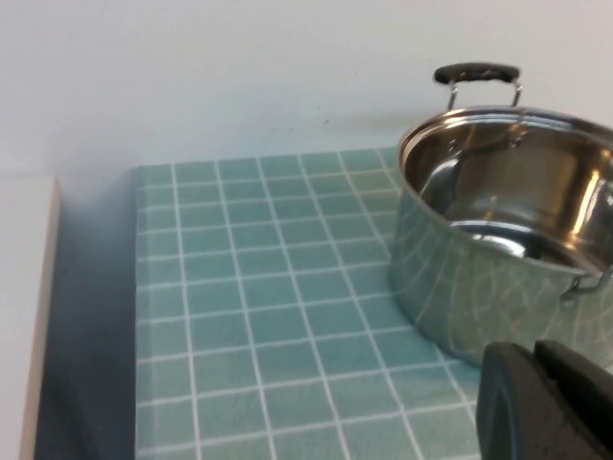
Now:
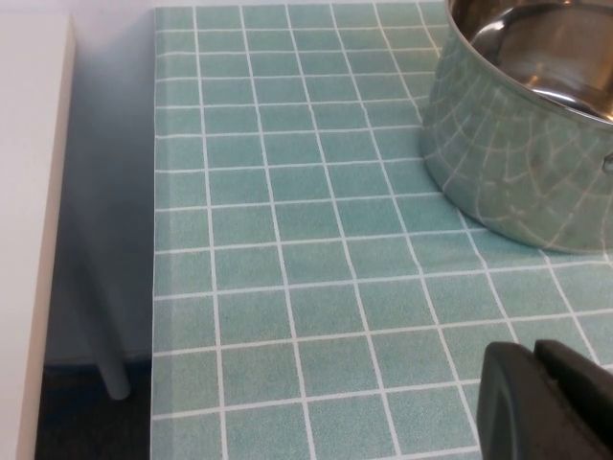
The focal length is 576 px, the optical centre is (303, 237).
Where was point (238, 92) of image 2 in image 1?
[216, 240]
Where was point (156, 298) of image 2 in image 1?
[139, 451]
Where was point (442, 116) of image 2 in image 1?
[407, 255]
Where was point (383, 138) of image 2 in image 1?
[356, 275]
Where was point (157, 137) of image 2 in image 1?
[139, 288]
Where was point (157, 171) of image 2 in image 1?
[138, 321]
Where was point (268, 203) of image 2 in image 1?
[249, 346]
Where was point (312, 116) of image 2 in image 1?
[287, 258]
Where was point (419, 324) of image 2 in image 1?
out of view
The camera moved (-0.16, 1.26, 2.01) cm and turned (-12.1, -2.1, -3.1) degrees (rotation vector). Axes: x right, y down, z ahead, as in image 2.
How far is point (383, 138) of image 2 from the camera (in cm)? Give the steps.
Same point in image 1: (356, 275)
Lens distortion: small
Without the rotation = (356, 275) rotated by (12.1, 2.1, 3.1) degrees = (379, 156)
Shift in y = 156 - 138 = 18 px
Pixels from centre = 156 - 237 = -81 px
Depth = (focal length * move down - pixels from centre * move ahead) / shift = (576 * 1.26 - (-81) * 2.01) / 18 = (725.76 - (-162.81)) / 18 = 888.57 / 18 = 49.4 cm
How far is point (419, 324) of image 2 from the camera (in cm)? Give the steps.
Same point in image 1: out of view, so can't triangulate
Estimated depth: about 38.2 cm
